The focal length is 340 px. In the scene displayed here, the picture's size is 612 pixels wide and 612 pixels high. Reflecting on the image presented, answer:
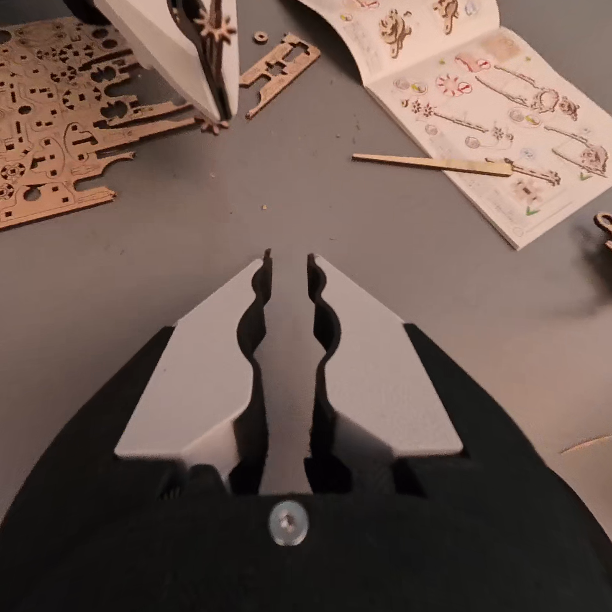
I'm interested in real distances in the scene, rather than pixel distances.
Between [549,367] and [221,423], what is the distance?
186mm

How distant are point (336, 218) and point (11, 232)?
0.594 feet

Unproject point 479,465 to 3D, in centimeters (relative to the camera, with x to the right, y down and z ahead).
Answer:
(3.1, 2.9, 6.4)

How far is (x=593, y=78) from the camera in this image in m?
0.260

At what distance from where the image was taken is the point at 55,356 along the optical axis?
161 millimetres

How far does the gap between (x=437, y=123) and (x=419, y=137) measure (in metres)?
0.020

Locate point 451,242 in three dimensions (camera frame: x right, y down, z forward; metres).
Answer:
(0.087, -0.039, 0.203)

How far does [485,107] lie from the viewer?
23.9 centimetres

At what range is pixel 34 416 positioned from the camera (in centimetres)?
15.2

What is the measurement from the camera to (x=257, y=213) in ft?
0.644

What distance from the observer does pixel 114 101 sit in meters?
0.206

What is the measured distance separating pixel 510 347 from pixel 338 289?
12.7 cm

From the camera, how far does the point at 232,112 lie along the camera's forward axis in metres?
0.151

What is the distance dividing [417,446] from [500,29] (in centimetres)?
35.0

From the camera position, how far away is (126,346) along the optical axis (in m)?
0.166

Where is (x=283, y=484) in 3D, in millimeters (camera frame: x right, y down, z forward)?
(-10, 79, 156)

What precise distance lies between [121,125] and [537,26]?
33.9 cm

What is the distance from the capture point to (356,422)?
7.0cm
